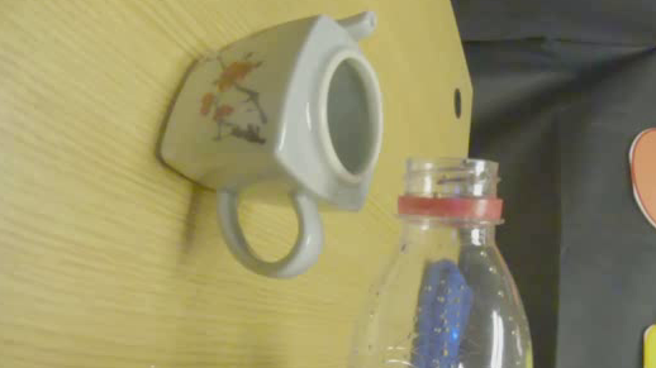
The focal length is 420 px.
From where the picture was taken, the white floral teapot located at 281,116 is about 10.2 cm away.
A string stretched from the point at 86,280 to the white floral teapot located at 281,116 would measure 7.5 cm.
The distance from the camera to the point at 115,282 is 11.3 cm.
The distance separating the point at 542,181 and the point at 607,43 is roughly 39.6 cm.
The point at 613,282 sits 56.5 cm from the camera.
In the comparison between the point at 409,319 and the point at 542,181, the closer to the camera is the point at 409,319.
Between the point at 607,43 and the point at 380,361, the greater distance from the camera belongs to the point at 607,43.
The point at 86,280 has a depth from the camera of 10.3 cm.
